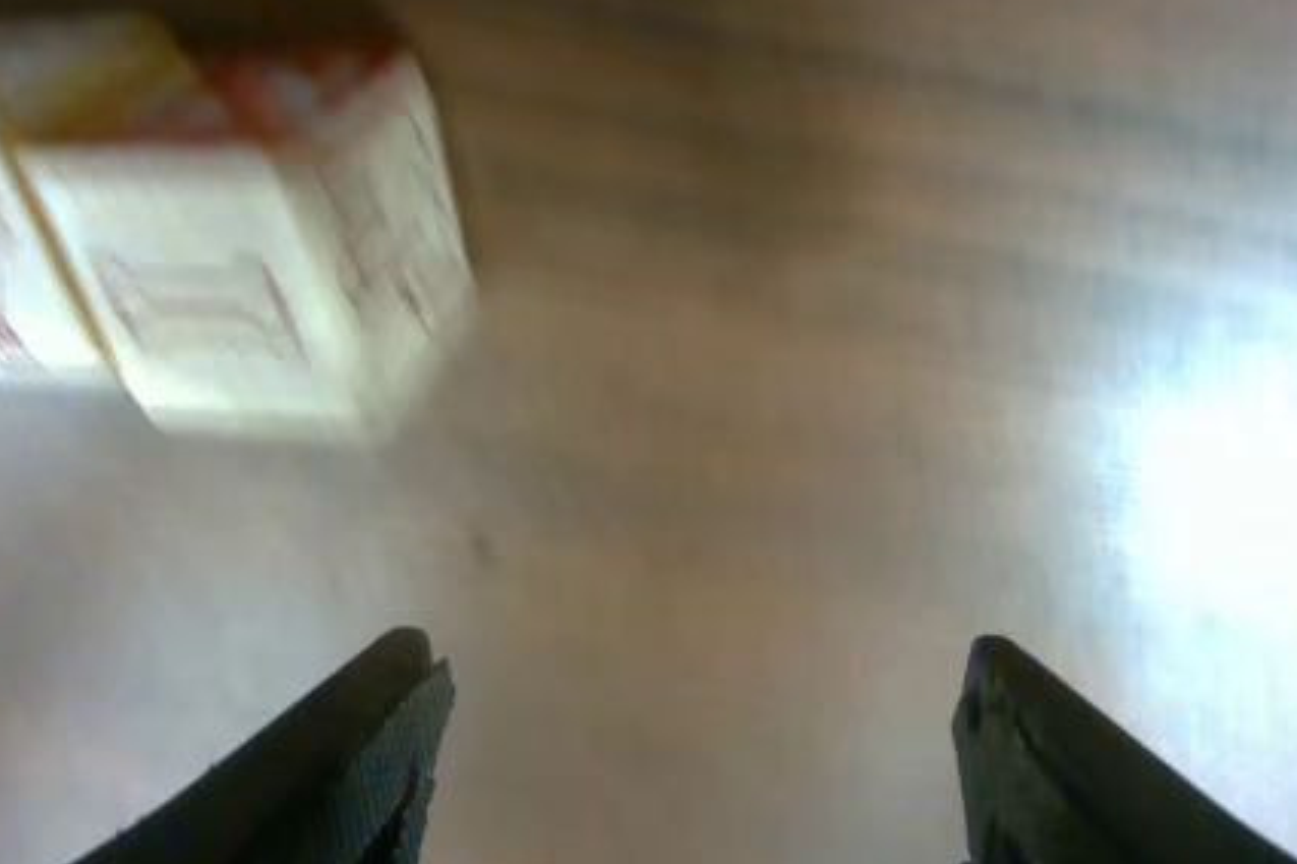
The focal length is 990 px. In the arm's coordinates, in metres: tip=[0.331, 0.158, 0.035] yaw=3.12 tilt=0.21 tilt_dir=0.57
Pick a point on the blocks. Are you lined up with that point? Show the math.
Blocks: at (230, 294)
Where the gripper would land: (754, 400)
Error right in the picture ≈ -0.051 m
Error up in the picture ≈ 0.029 m
Picture right, in the arm's axes = (cos(yaw), sin(yaw)) = (cos(3.12), sin(3.12)) = (-1.000, 0.022)
Picture up, in the arm's axes = (-sin(yaw), cos(yaw)) = (-0.022, -1.000)
Move = error right × picture right + error up × picture up = -0.051 × (-1.000, 0.022) + 0.029 × (-0.022, -1.000) = (0.050, -0.030) m
Goal = tip + move = (0.331, 0.158) + (0.050, -0.030) = (0.381, 0.128) m
Length of the move = √(0.050² + (-0.030)²) = 0.058 m
Lined up (within 0.02 m)? 0.058 ≥ 0.02, so no
